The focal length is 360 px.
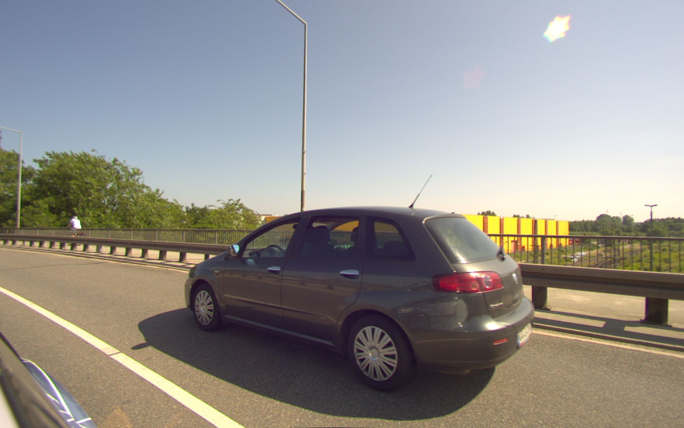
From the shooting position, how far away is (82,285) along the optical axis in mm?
8281

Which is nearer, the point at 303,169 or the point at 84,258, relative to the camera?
the point at 303,169

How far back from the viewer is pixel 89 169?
32.4 metres

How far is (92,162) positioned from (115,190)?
3268 millimetres

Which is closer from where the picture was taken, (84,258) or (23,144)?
(84,258)

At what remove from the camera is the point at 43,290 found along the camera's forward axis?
7.86 m

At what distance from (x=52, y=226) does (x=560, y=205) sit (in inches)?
1436

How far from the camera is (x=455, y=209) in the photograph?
9.38ft

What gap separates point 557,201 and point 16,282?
1177 centimetres

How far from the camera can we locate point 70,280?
9.00 meters

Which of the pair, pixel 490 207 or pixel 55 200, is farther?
pixel 55 200

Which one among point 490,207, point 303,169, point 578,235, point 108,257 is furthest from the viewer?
point 108,257

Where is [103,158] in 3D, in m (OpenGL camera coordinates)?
(-22.72, 5.10, -34.59)

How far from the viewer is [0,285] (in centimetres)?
852

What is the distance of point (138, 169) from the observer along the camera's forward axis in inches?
1494

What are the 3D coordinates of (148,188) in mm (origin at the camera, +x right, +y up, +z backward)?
(-19464, 2424, -36834)

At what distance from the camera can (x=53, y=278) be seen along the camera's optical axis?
952 centimetres

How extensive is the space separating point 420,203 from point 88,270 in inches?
461

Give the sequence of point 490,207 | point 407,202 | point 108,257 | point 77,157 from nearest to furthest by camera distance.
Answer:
1. point 490,207
2. point 407,202
3. point 108,257
4. point 77,157

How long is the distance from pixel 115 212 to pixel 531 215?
4186cm

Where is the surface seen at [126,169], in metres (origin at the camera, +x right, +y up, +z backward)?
(-21.06, 4.22, -35.56)

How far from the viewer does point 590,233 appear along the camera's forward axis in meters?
2.28

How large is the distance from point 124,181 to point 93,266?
95.0 feet
